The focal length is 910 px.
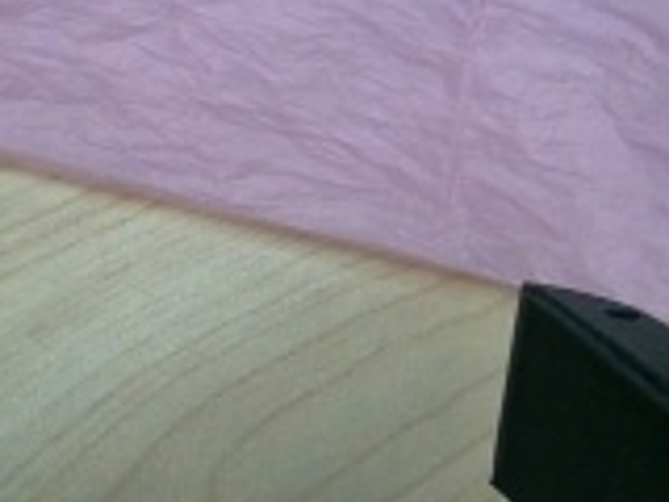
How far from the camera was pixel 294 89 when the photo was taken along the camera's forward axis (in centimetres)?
16.5

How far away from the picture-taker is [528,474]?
10.2 centimetres

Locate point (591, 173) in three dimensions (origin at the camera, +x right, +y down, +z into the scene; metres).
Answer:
(0.041, -0.012, 0.164)

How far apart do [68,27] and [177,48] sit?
21 mm

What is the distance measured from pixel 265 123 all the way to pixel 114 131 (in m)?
0.026

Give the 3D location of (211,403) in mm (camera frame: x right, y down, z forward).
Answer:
(-18, 22, 128)

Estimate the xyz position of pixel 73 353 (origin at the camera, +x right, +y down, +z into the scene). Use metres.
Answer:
(-0.038, 0.015, 0.129)

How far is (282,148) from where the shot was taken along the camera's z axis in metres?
0.157

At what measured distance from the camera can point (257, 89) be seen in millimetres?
164

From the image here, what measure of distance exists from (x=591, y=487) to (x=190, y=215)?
3.06 inches

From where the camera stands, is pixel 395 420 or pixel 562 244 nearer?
pixel 395 420

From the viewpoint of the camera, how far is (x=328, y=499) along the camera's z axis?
0.123 m

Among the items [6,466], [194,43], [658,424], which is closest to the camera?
[658,424]

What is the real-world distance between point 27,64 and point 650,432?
122 millimetres

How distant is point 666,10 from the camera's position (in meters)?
0.189

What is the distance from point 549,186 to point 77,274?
0.079 metres

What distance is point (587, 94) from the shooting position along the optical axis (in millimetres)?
174

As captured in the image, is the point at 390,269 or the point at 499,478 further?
the point at 390,269

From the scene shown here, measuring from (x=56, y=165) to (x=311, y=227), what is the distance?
0.044 metres

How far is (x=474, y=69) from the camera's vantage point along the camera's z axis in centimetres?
17.4

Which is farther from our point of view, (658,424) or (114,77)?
(114,77)

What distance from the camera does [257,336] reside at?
0.444 ft

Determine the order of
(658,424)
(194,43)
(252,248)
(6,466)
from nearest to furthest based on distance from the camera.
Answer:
(658,424)
(6,466)
(252,248)
(194,43)
